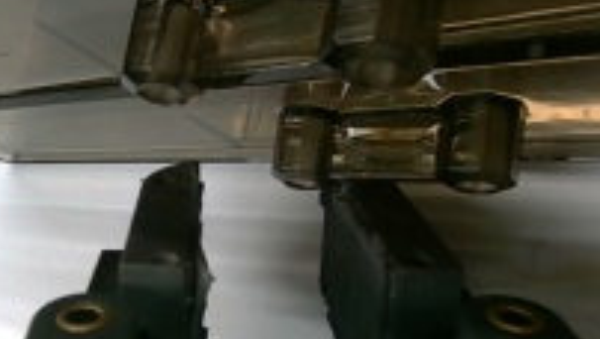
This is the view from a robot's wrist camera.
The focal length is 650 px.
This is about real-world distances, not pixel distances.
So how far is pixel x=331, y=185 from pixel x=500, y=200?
2.9 cm.
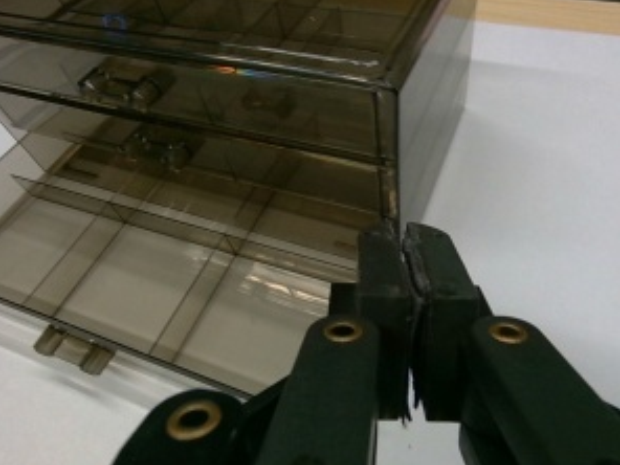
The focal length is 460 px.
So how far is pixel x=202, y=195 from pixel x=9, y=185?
11.3 cm.
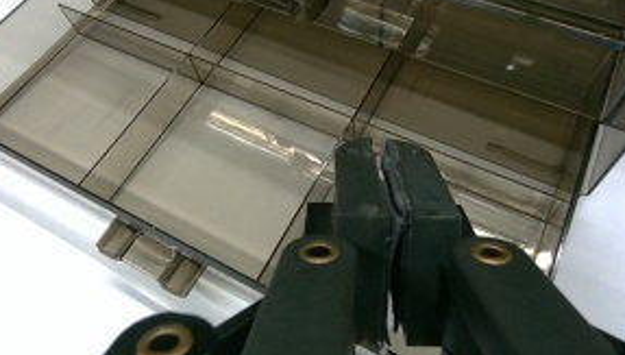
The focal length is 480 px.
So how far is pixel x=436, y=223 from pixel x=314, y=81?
13.3 cm.
